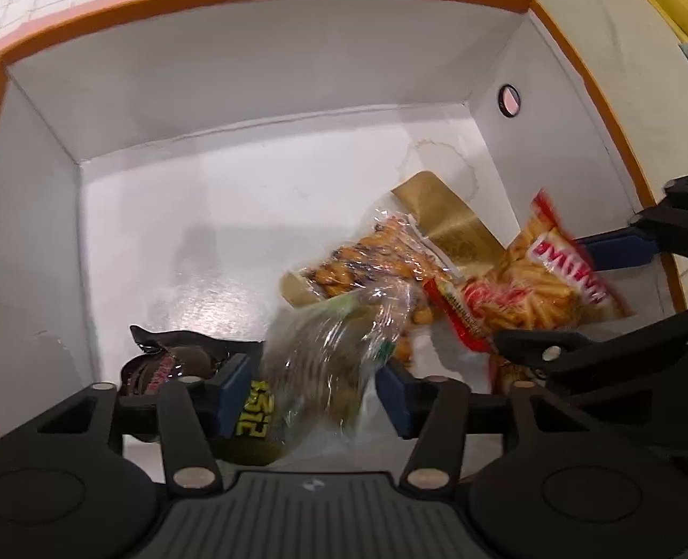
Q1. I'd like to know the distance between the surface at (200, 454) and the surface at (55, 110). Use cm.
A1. They're about 20.0 centimeters apart.

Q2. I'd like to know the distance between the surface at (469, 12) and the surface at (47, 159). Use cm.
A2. They're about 24.9 centimeters apart.

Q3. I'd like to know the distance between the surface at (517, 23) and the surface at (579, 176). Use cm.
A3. They're about 10.0 centimeters apart.

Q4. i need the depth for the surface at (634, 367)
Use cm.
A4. Roughly 9.3 centimeters from the viewpoint.

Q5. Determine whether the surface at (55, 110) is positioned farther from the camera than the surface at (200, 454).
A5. Yep

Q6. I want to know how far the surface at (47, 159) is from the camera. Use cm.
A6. 16.6 centimeters or so.

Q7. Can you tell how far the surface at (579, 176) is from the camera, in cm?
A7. Its depth is about 19.5 centimeters.

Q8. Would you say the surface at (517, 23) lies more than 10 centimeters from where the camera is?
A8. Yep

